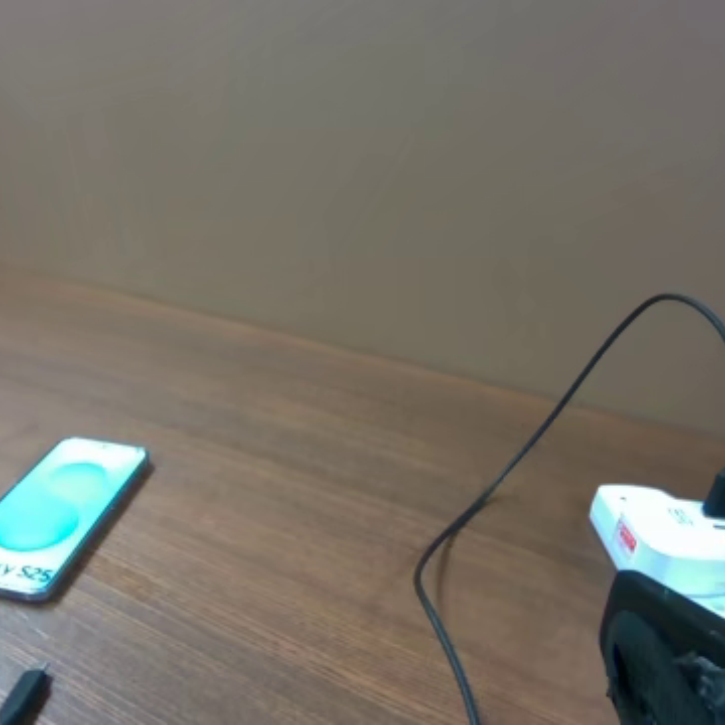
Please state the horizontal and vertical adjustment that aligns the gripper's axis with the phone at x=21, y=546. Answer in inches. Shift 6.0 in to the left and 6.9 in down.
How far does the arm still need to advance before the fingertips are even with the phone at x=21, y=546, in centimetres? 21.7 cm along the approach axis.
